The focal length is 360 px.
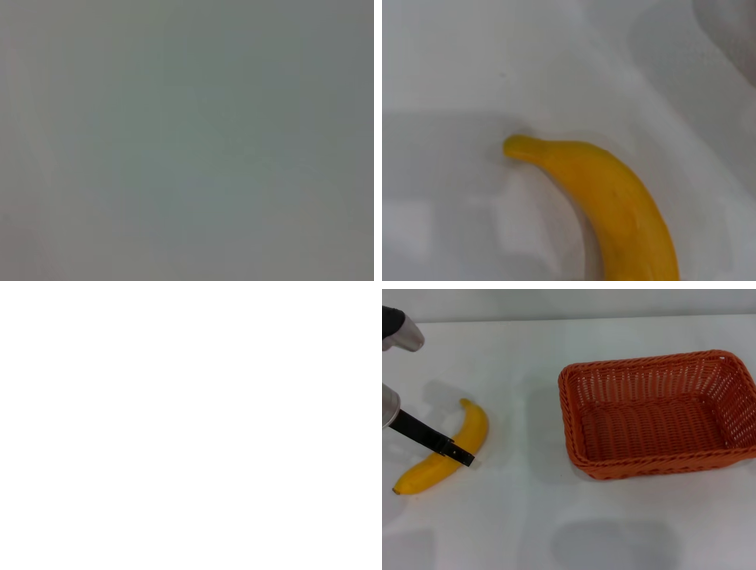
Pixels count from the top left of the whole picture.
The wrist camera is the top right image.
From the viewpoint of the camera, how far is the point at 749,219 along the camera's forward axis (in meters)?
0.212

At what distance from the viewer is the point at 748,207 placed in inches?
8.40

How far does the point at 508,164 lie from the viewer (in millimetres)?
202
